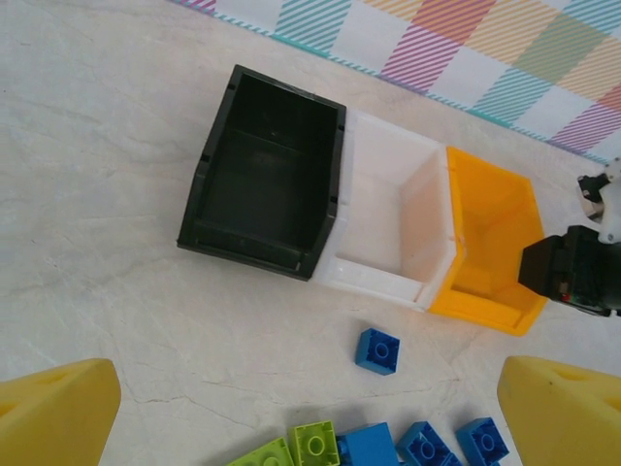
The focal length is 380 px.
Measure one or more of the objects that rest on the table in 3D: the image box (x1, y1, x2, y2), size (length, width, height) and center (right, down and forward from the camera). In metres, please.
blue toy block: [355, 328, 400, 376], [0.034, 0.032, 0.023], [0.060, 0.111, 0.351] m
black plastic bin: [178, 65, 346, 280], [0.174, 0.116, 0.085], [-0.042, -0.050, 0.360] m
white plastic bin: [312, 109, 456, 311], [0.182, 0.123, 0.080], [0.071, -0.022, 0.397] m

